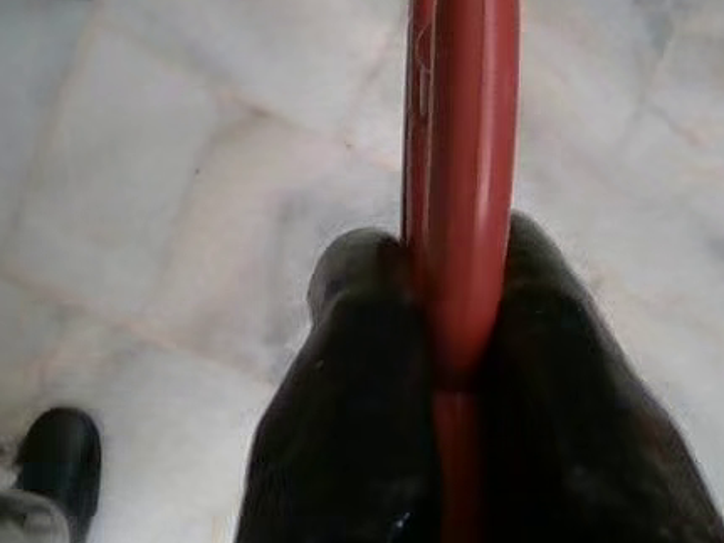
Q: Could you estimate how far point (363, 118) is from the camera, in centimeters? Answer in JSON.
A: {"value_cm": 68.3}
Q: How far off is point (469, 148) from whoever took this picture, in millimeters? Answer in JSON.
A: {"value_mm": 66}
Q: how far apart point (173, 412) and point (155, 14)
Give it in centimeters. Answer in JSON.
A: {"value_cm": 38.1}
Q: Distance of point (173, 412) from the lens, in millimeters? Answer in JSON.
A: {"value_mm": 623}
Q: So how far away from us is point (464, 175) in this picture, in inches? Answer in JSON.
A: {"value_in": 2.6}
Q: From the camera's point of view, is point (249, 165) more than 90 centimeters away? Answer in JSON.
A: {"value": false}
